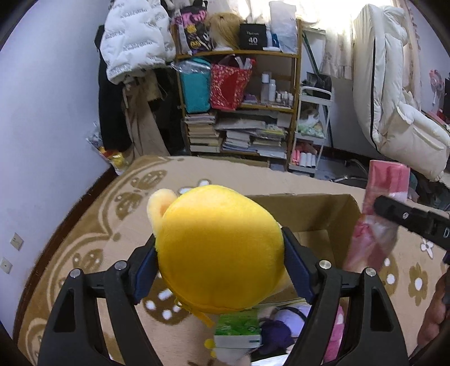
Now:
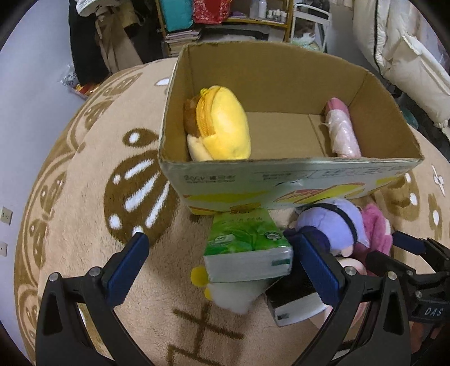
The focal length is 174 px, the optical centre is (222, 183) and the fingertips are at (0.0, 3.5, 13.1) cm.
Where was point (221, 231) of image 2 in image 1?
[224, 322]
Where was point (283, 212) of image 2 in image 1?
[268, 309]
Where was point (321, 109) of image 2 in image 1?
[308, 227]
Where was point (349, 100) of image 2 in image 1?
[332, 218]
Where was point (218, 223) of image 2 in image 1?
[223, 317]
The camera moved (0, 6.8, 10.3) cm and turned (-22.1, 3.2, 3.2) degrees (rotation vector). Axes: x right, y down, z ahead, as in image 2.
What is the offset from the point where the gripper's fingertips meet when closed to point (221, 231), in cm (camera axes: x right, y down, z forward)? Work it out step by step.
Same point in image 1: (224, 322)
Lens distortion: too large to triangulate
Estimated depth ≈ 12.1 cm
Right of the camera = (x - centre x) · depth / focal length = (221 - 222) · 12.1 / 174 = -0.1 cm
Down from the camera = (y - centre y) · depth / focal length = (231 - 183) · 12.1 / 174 = 3.3 cm
Offset = (right, down, depth) - fingertips = (-0.1, 3.3, 12.1) - (0.0, 3.5, 13.1) = (-0.1, -0.2, -1.0) cm
Between the fingers? yes
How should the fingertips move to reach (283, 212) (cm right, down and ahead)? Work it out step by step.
Same point in image 1: (268, 309)
Lens distortion: too large to triangulate
Estimated depth ≈ 17.9 cm
Right of the camera ≈ 6.6 cm
Down from the camera ≈ 3.2 cm
Offset = (right, down, depth) - fingertips = (6.6, 3.2, 17.9) - (0.0, 3.5, 13.1) = (6.6, -0.3, 4.8) cm
Between the fingers? no
